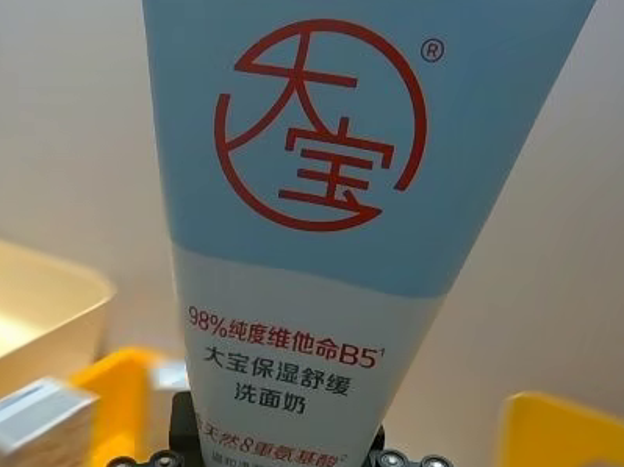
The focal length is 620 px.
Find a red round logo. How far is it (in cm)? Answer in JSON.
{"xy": [316, 169], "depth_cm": 11.0}
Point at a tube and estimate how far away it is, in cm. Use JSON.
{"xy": [354, 71], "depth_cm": 9.8}
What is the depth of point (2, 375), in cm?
39.0
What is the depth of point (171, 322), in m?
0.532
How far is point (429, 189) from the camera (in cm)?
10.8
